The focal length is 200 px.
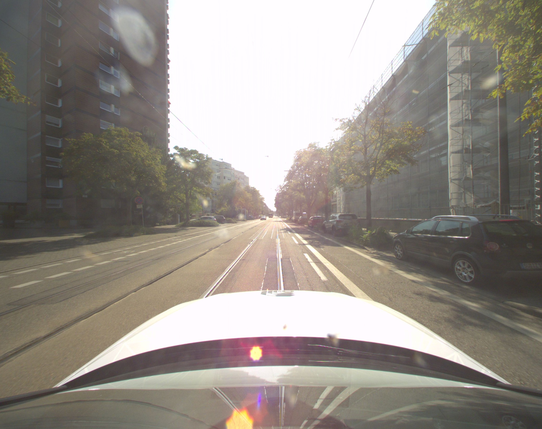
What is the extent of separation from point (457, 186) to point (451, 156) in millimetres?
2356

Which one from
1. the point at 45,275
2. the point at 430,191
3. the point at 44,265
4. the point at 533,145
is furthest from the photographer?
the point at 430,191

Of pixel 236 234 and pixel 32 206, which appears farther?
pixel 32 206

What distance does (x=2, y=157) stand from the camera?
31.0m

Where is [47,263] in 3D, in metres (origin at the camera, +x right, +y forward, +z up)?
(-8.04, 7.18, -1.76)

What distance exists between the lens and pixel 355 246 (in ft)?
33.0

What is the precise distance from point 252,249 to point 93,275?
207 inches

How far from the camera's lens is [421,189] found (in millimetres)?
22903

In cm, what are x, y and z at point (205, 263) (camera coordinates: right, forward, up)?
(-217, 634, -155)

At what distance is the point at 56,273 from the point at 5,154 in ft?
148

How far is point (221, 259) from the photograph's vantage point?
703 cm

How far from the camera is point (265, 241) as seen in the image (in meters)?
11.8

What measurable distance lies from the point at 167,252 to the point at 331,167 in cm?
1483

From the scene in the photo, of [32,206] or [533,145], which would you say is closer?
[533,145]

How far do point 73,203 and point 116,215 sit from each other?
5.00m

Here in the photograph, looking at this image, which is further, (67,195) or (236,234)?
(67,195)

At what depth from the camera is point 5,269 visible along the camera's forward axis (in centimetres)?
630

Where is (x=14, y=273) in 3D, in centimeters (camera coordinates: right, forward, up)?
(-748, 584, -171)

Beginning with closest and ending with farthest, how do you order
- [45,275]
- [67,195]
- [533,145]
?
1. [45,275]
2. [533,145]
3. [67,195]

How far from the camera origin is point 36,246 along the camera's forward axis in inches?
428

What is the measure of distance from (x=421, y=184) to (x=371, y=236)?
18261 millimetres

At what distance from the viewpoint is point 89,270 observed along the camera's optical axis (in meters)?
5.79

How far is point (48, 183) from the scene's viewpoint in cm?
2746
